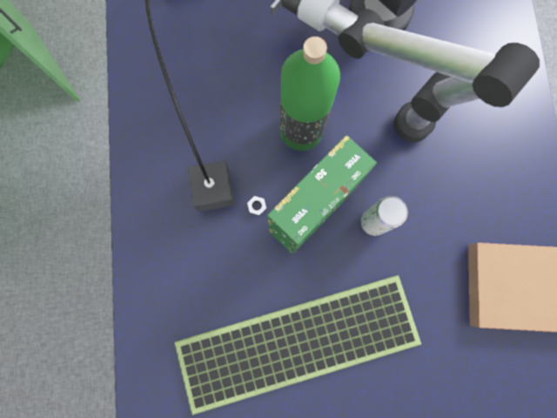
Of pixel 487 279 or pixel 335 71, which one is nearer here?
pixel 335 71

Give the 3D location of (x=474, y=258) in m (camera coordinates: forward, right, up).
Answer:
(0.804, 0.366, -0.092)

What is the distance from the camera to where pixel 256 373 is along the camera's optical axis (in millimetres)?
778

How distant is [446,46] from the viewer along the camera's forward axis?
0.641 m

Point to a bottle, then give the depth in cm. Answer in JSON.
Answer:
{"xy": [307, 94], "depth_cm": 62.3}

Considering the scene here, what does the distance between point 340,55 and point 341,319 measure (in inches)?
21.04

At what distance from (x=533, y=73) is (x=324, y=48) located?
282 millimetres

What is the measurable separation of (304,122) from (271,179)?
175 mm

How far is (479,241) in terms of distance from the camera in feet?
2.743

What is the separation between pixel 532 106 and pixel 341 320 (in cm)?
58.4

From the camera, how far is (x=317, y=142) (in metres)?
0.849

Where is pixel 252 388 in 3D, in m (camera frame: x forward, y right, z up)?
(0.773, -0.046, -0.322)

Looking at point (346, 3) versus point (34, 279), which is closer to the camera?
point (346, 3)

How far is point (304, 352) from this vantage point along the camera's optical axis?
0.784 metres

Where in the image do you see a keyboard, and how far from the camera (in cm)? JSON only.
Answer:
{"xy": [296, 344], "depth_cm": 78.9}

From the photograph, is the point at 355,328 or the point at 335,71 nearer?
the point at 335,71

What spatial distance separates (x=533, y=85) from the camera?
89.0 cm

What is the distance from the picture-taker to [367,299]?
2.626 ft

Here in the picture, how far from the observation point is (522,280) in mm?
785
